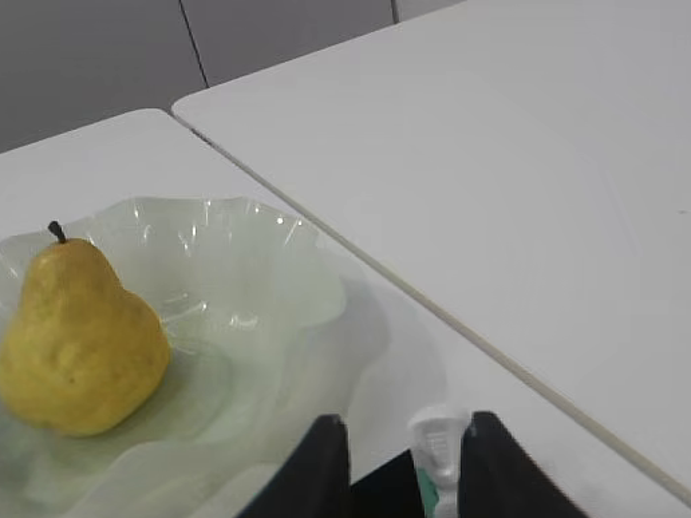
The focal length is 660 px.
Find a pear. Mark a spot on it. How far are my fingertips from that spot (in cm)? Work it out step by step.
Where the fingertips would meet: pixel (399, 433), depth: about 12.1 cm
Pear: pixel (81, 351), depth: about 28.8 cm
Ahead = object depth - fingertip depth = 28.8 - 12.1 = 16.7 cm
Right of the fingertips: about -14.0 cm
Down from the fingertips: about -0.1 cm
Straight-line distance = sqrt(ahead^2 + right^2 + down^2) = sqrt(16.7^2 + (-14.0)^2 + (-0.1)^2) = 21.8 cm
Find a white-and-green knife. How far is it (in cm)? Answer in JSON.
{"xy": [439, 483], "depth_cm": 15.4}
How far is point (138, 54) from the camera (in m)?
1.112
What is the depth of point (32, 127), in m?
1.063
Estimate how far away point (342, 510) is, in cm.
10.6
